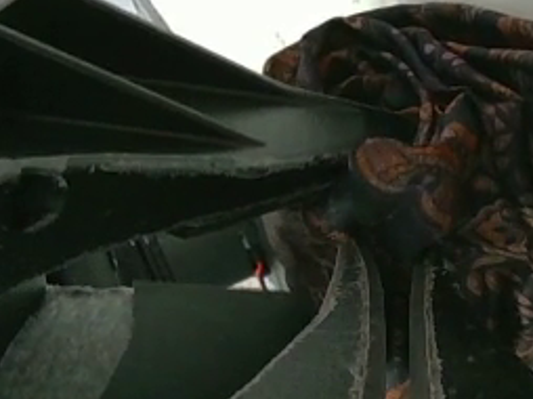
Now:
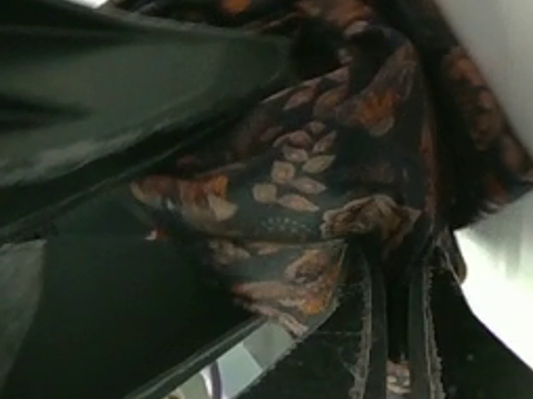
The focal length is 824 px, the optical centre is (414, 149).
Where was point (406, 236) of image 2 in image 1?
moved
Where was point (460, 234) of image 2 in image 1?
hidden
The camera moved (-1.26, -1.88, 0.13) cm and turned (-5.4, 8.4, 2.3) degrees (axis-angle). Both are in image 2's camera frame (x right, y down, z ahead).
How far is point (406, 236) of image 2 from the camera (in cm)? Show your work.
Same point in image 1: it moved, so can't triangulate
Depth by eye ≈ 13.4 cm
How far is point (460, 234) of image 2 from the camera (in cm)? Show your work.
Same point in image 1: hidden, so can't triangulate
Depth by eye ≈ 17.7 cm
